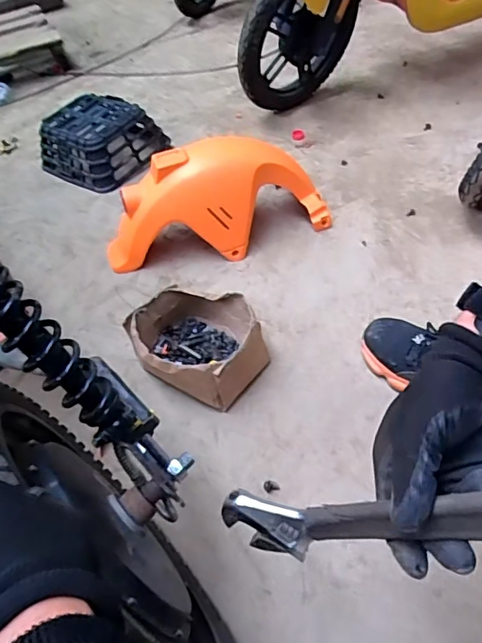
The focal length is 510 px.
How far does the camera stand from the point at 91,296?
1014mm

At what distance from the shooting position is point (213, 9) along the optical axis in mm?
2216

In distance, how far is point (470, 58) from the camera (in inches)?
60.71

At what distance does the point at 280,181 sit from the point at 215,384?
474 millimetres

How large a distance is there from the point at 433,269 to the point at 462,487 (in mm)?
697

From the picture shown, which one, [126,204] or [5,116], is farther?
[5,116]

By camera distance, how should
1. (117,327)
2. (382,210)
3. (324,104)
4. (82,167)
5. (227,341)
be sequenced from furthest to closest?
(324,104) > (82,167) > (382,210) > (117,327) > (227,341)

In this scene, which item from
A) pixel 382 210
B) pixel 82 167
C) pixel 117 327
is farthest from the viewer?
pixel 82 167

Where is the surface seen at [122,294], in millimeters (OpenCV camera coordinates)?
(-236, -54, 1006)

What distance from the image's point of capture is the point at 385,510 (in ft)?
1.094

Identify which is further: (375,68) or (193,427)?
(375,68)

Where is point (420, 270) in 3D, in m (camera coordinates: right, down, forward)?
(0.331, -0.093, 0.933)

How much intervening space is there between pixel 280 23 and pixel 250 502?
1.218 m

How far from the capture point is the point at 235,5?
2.236 m

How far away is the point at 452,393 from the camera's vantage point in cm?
31.7

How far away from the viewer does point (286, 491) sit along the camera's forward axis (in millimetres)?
679

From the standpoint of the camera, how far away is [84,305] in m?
0.997

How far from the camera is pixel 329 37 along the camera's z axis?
1.268 metres

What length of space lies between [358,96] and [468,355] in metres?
1.301

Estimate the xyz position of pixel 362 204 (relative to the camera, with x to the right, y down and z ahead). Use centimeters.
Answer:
(26.4, -25.4, 109.8)

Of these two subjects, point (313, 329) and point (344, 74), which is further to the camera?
point (344, 74)

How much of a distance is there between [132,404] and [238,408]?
285mm

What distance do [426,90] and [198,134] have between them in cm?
65.5
